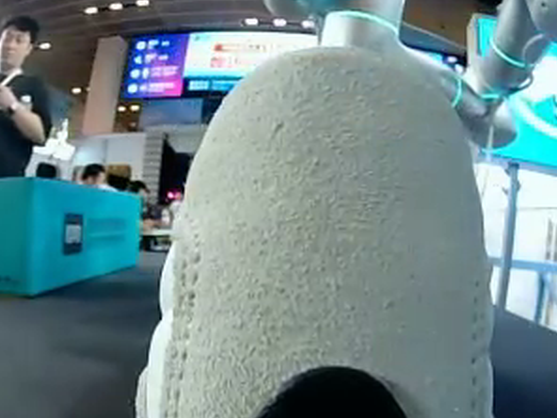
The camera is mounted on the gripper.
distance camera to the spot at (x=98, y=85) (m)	6.8
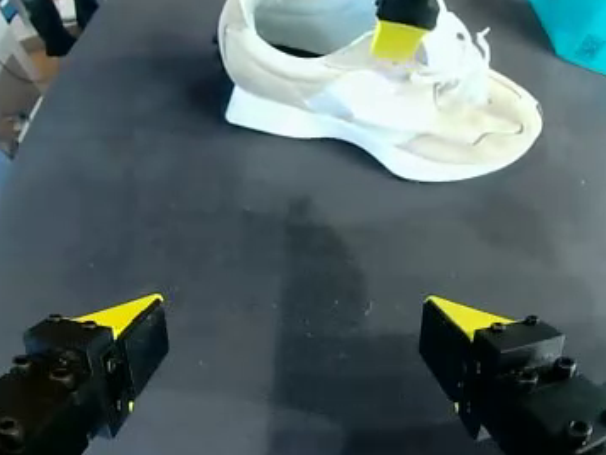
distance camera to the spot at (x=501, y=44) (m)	0.4
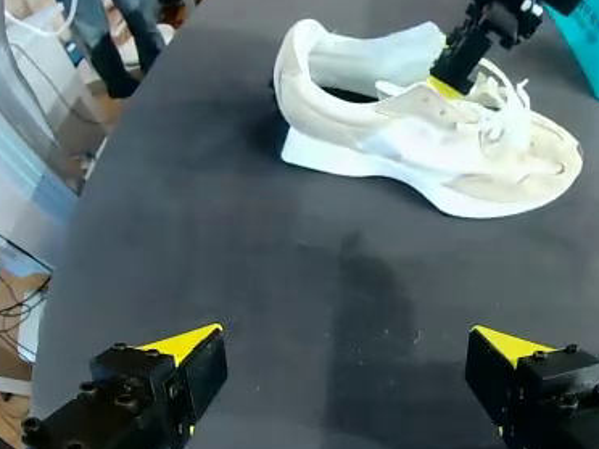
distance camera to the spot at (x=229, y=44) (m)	0.4
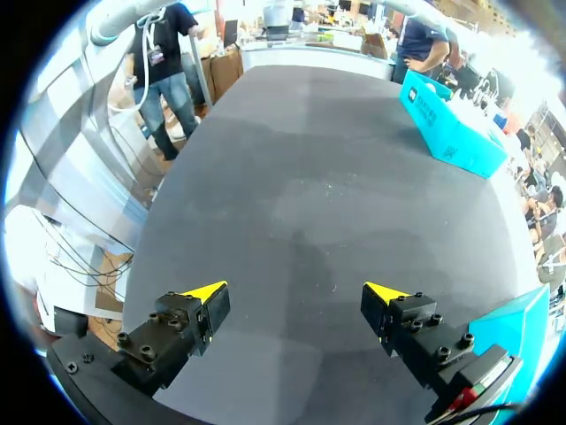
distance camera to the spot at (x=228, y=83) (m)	1.5
